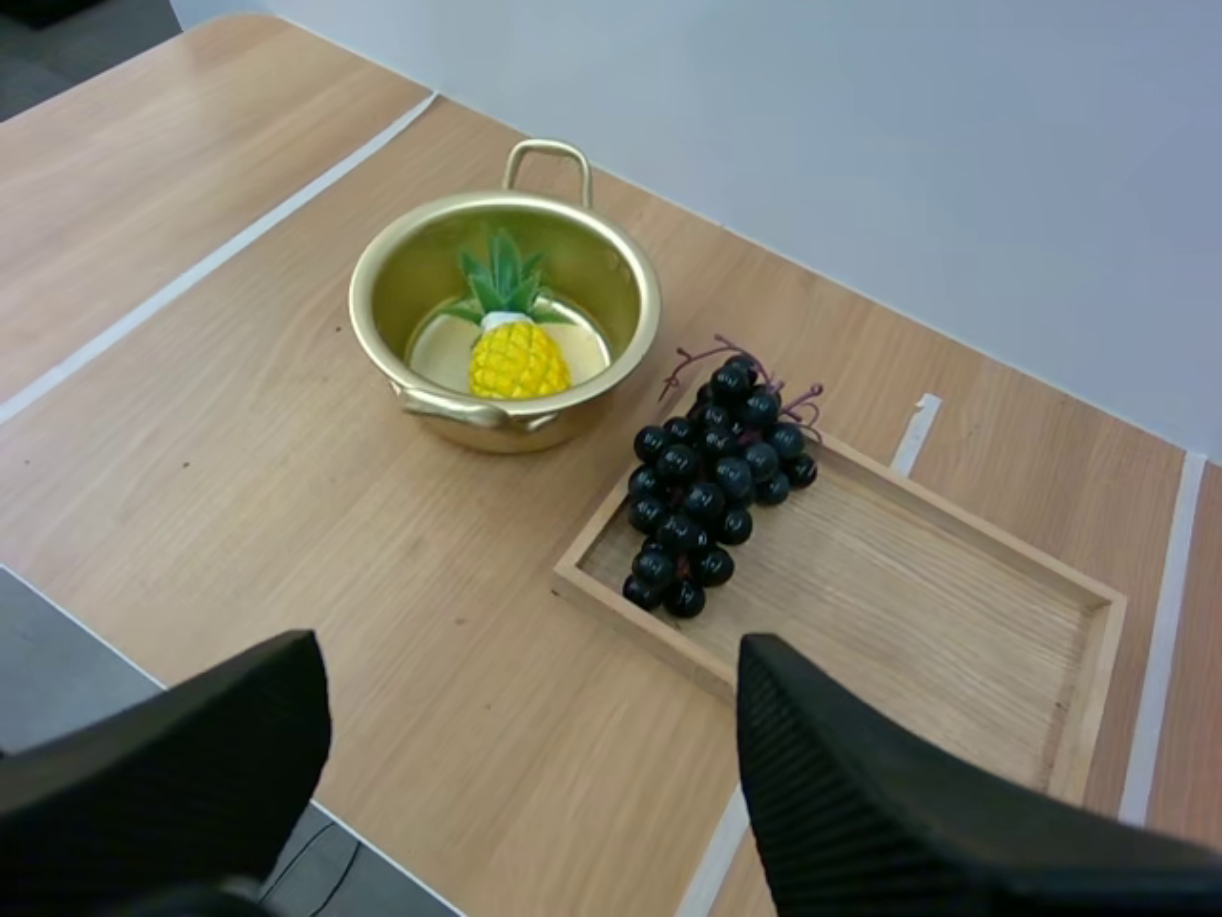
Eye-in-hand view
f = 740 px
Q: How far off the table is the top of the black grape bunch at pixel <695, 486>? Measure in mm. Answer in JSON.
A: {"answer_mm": 58}
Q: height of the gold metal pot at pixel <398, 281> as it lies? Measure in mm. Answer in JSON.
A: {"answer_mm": 90}
